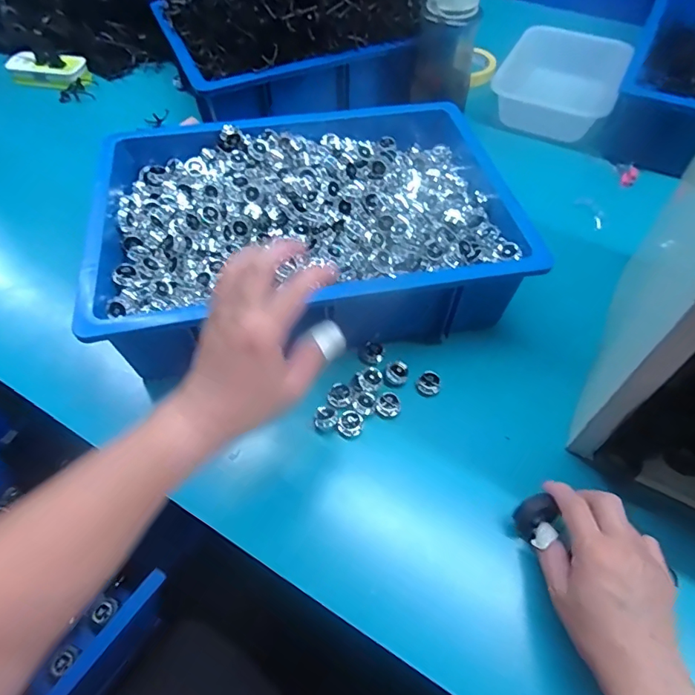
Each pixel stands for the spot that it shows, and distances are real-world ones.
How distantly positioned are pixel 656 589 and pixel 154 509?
1.170ft

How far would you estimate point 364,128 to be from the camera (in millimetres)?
653

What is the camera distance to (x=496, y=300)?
0.520 metres

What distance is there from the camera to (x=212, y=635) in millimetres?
523

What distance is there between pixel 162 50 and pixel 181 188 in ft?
1.761

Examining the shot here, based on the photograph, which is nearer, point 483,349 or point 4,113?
point 483,349

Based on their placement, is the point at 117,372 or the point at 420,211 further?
the point at 420,211

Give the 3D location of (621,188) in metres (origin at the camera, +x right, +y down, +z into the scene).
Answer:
(0.432, -0.251, 0.745)

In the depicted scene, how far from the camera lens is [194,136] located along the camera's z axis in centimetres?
61.2

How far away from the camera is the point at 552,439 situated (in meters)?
0.479

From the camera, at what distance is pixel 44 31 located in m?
0.883

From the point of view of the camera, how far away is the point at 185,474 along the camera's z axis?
0.339m

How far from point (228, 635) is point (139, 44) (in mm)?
1032

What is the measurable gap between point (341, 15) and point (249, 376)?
64.3cm

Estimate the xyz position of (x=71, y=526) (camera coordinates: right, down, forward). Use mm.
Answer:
(-176, 115, 302)

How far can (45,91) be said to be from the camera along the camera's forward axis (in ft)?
2.897

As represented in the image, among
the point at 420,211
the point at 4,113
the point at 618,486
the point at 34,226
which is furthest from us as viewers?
the point at 4,113

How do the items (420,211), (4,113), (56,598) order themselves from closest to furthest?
(56,598), (420,211), (4,113)

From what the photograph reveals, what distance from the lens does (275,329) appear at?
324 millimetres

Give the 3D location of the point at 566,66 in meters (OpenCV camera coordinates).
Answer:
(0.428, -0.550, 0.924)

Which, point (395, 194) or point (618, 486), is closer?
point (618, 486)

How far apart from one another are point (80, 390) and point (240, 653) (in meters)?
0.331

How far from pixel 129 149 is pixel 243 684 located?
0.633 meters
